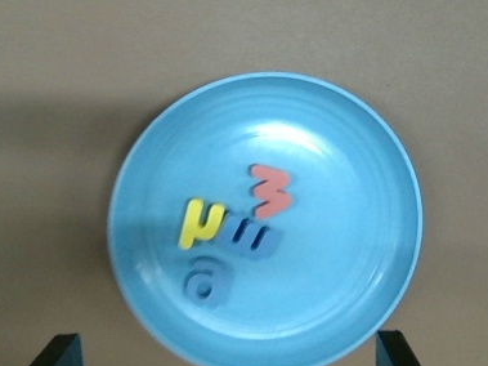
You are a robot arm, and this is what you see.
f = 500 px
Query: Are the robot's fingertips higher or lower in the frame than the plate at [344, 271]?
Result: lower
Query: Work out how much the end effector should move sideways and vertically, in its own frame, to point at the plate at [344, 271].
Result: right: 0.068 metres, down: 0.038 metres
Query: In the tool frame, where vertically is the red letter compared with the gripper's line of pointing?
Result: up: 0.021 metres
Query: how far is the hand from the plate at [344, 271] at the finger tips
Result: 0.187 metres
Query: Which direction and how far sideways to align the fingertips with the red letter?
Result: right: 0.019 metres
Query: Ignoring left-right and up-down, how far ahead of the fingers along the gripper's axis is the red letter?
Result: 0.165 metres
